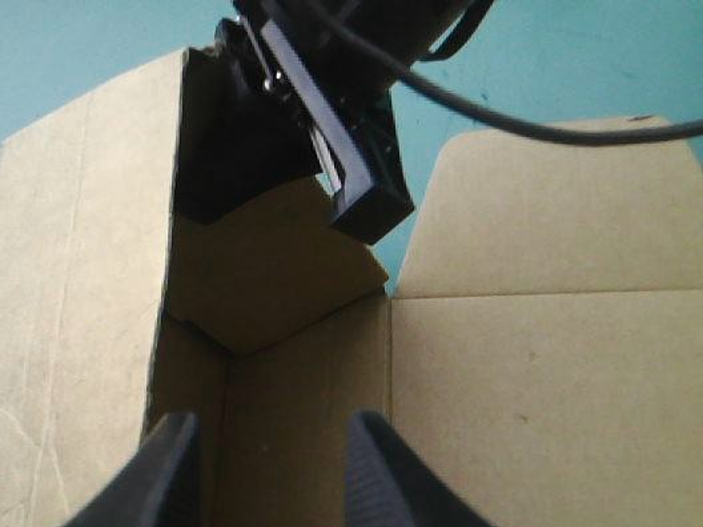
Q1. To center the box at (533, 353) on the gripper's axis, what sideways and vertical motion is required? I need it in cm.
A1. The gripper should go 13.1 centimeters to the right and 7.6 centimeters down.

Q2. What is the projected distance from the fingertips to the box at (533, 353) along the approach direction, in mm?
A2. 195 millimeters or so.

